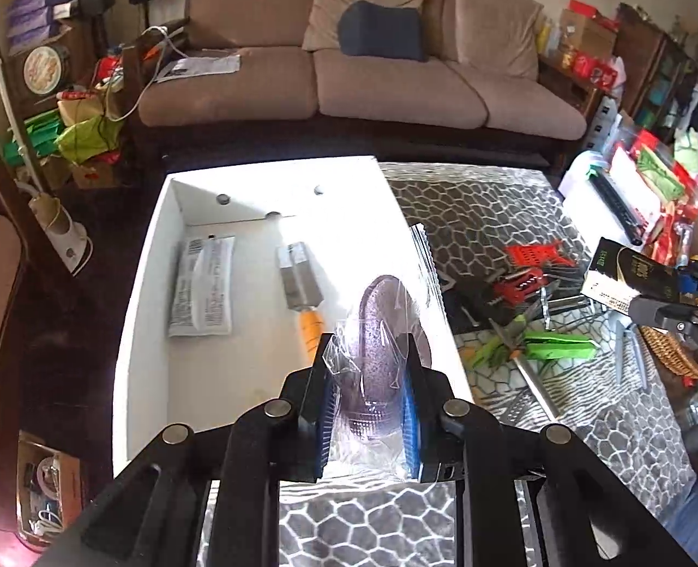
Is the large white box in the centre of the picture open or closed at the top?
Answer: Open at the top
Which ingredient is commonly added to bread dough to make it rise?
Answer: Yeast
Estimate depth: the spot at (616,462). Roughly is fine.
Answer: 13 inches
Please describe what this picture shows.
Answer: A black gripper holds a purple object in clear wrapping over a white box on a table with a stone-patterned covering, with assorted tools to the right and a brown sofa behind.
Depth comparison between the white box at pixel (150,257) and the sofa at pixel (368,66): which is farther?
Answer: the sofa
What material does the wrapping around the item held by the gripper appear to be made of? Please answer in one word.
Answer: Plastic
